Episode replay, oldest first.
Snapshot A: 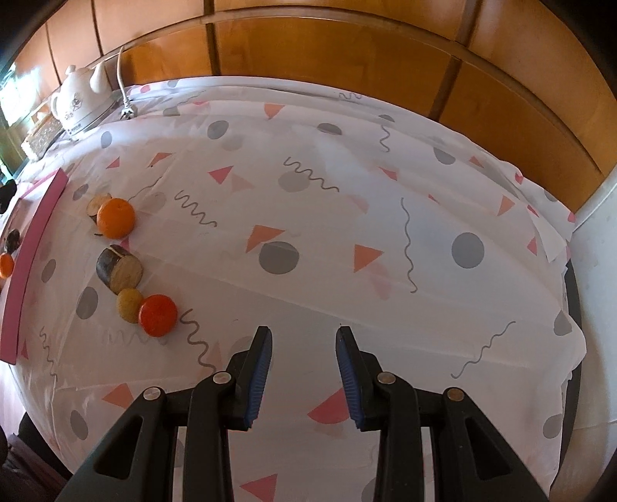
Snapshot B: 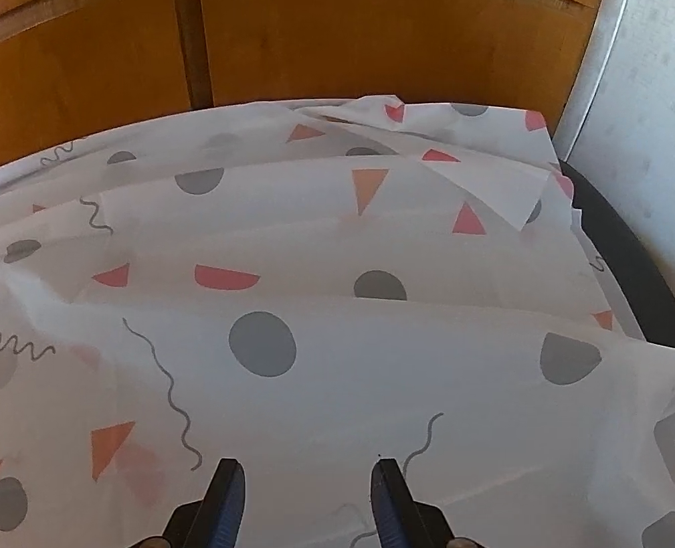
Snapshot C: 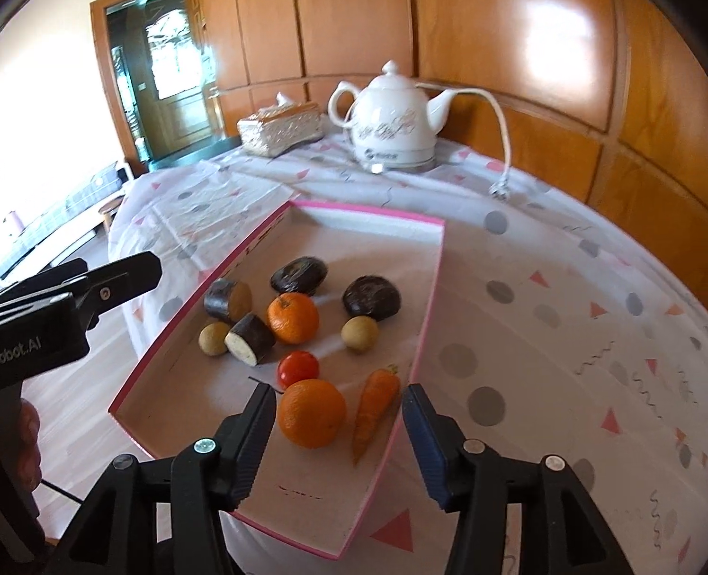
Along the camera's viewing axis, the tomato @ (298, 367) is 6.8 in out.
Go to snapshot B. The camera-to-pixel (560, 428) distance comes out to 6.3 in.
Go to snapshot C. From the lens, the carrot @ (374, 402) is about 6.4 in away.
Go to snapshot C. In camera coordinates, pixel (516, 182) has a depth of 16.4 in.
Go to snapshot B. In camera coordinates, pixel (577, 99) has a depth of 15.2 in.
